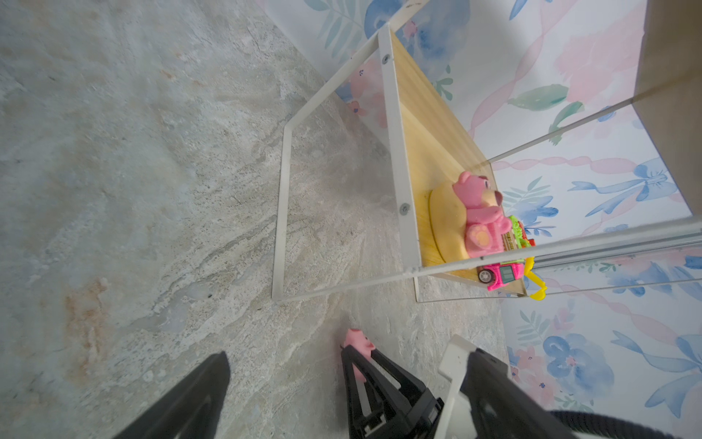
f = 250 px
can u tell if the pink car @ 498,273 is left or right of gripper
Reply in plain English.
Right, that's it.
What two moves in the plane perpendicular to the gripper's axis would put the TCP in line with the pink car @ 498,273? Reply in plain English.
To center the pink car @ 498,273 on the tool axis, the gripper moves 130 mm to the right and 38 mm down.
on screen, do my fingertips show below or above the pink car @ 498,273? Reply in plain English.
The fingertips appear below the pink car @ 498,273 in the 2D image.
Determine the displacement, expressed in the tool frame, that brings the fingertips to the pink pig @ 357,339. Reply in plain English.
Go 16 mm to the right, 152 mm down and 138 mm forward.
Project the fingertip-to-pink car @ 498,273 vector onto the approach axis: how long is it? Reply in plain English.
103 mm ahead.
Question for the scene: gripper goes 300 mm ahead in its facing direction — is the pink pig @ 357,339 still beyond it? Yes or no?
No.
